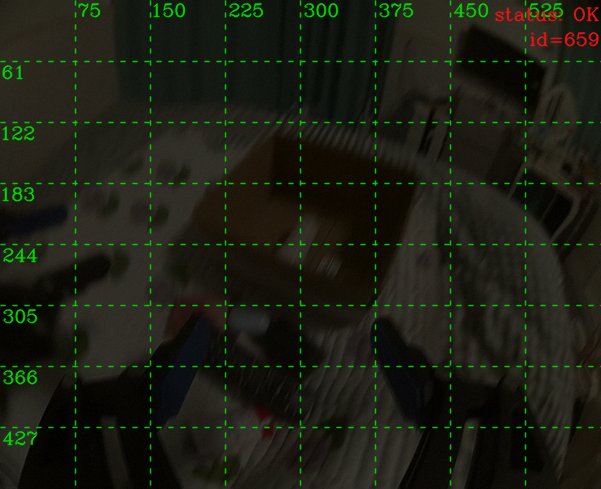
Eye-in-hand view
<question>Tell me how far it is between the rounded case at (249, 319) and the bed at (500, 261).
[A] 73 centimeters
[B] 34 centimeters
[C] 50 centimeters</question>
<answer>B</answer>
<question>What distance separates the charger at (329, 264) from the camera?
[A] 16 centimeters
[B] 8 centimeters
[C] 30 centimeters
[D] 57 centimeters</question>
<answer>C</answer>
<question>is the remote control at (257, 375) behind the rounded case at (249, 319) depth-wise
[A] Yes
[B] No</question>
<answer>B</answer>
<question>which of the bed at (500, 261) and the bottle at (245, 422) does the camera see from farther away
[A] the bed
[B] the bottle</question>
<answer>A</answer>
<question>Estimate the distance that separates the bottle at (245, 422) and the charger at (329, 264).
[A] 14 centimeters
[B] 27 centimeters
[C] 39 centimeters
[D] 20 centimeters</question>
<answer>D</answer>
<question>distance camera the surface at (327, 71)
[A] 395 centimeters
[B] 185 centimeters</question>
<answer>B</answer>
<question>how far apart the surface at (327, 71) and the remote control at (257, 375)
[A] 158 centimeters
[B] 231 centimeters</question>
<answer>B</answer>
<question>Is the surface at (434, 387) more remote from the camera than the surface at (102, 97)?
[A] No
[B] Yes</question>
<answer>A</answer>
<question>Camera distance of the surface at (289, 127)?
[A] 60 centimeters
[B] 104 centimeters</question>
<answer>A</answer>
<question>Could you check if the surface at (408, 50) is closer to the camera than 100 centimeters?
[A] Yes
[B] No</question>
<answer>B</answer>
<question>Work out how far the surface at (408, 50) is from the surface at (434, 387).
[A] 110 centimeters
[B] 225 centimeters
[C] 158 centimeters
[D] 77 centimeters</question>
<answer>B</answer>
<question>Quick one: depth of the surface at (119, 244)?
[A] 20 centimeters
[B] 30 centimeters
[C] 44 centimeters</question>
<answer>B</answer>
